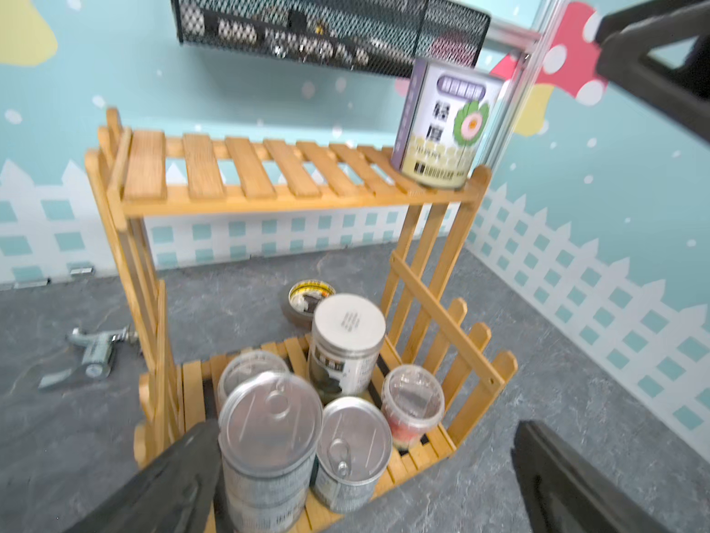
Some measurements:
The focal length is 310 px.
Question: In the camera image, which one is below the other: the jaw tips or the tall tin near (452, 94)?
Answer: the jaw tips

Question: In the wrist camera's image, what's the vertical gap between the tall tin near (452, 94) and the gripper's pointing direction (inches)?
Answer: up: 3.6 inches

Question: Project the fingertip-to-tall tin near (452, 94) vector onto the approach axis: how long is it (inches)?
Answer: 7.7 inches

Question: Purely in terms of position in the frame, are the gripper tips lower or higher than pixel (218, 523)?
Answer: higher

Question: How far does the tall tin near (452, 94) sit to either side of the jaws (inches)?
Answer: right: 2.6 inches

